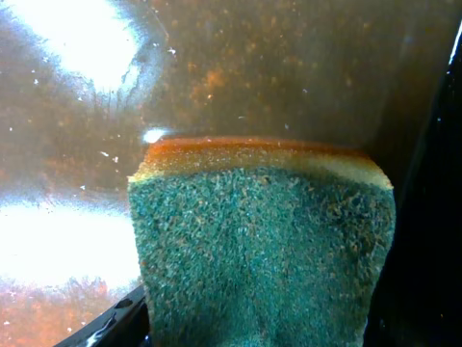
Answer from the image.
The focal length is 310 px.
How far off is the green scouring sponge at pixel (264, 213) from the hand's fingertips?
About 1.4 inches from the green scouring sponge at pixel (264, 213).

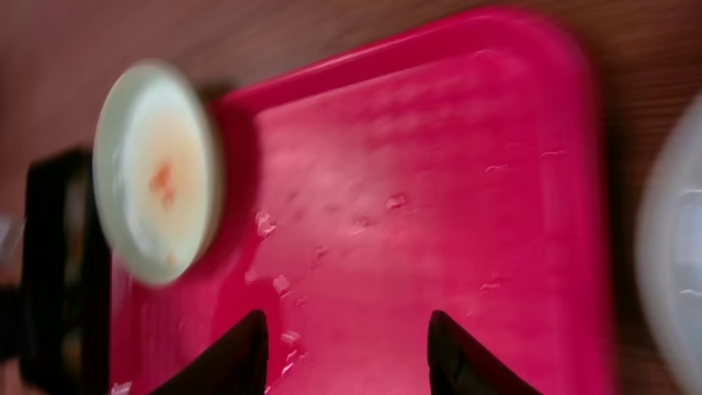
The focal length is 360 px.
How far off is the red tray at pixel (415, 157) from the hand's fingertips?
About 4.9 inches from the red tray at pixel (415, 157).

